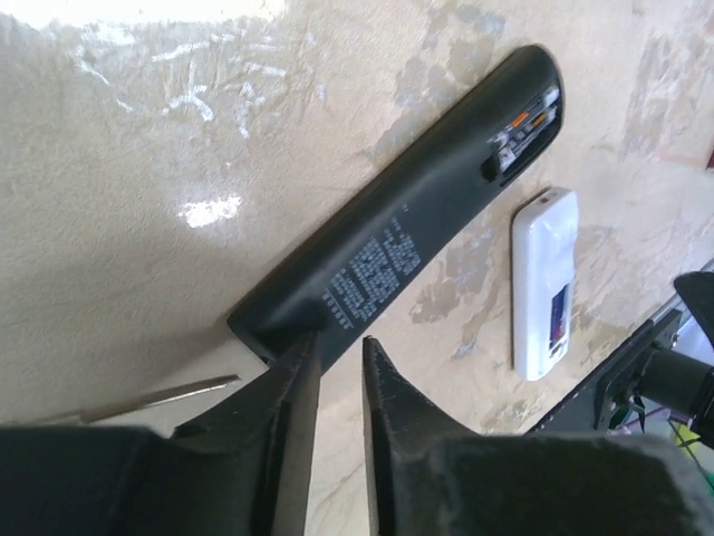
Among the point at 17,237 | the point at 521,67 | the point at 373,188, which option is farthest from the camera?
the point at 521,67

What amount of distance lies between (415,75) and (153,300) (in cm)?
12.6

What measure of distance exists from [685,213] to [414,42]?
0.441m

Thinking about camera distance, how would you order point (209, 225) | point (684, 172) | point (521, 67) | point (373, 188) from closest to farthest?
point (209, 225), point (373, 188), point (521, 67), point (684, 172)

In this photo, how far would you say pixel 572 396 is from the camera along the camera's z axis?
1.354 feet

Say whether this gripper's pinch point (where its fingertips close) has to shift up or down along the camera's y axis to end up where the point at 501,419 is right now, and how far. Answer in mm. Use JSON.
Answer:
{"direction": "down", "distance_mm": 88}

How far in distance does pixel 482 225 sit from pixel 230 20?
155mm

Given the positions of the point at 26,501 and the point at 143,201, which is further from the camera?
the point at 143,201

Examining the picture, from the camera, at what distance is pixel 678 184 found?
1.363 ft

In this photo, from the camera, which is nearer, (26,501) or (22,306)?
(26,501)

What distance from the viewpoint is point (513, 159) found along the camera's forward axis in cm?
19.5

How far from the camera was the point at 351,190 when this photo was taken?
0.550 ft

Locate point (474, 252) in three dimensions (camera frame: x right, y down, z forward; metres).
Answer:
(0.059, -0.010, 0.234)

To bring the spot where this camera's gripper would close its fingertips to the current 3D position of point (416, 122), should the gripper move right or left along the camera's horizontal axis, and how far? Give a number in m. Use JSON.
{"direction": "right", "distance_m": 0.030}

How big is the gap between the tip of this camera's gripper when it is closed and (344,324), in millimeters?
19

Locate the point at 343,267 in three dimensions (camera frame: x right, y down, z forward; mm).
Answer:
(-8, -1, 157)

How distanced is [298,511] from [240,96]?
0.113 metres

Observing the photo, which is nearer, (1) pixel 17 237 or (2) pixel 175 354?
(1) pixel 17 237

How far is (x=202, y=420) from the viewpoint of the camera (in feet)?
0.254

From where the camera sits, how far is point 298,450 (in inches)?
3.47

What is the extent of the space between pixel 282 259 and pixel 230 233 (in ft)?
0.075

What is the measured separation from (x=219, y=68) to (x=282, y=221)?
52 mm

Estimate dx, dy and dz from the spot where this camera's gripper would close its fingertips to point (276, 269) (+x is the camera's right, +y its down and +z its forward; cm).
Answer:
(-2.4, -2.5, 1.0)

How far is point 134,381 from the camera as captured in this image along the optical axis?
0.452 feet

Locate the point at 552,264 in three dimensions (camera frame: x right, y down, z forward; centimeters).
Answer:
(11.0, -0.4, 25.3)

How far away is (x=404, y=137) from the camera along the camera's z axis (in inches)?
6.92

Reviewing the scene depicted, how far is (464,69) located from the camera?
0.604ft
